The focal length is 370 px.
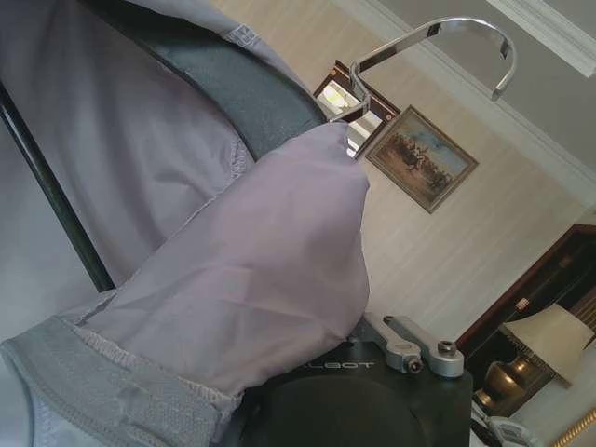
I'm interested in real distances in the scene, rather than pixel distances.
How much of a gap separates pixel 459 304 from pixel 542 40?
7.254ft

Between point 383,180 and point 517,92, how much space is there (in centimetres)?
126.5

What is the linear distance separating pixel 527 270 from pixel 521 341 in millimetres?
1525

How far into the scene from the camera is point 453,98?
10.733 feet

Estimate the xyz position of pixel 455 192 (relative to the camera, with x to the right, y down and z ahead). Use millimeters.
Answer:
(1486, -314, 3332)

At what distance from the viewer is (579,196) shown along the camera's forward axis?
10.385 ft

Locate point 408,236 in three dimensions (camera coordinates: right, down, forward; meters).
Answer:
(1.077, 0.090, 3.428)

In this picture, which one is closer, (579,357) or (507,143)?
(579,357)

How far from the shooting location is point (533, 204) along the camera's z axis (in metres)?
3.23

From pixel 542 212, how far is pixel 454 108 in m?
1.22

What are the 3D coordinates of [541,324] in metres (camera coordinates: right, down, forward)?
(1.393, 0.552, 2.030)

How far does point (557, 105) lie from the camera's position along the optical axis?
267.5 cm

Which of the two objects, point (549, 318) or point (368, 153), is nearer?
point (549, 318)

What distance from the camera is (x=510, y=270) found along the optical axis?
330.2 cm

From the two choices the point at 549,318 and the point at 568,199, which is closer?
the point at 549,318

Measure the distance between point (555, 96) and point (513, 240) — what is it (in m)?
1.27

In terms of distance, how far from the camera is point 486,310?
3.35 metres

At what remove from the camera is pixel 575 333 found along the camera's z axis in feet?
6.33

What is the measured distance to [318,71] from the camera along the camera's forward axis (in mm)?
3445

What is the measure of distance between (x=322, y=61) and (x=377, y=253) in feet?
6.22

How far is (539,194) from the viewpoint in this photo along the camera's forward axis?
126.75 inches
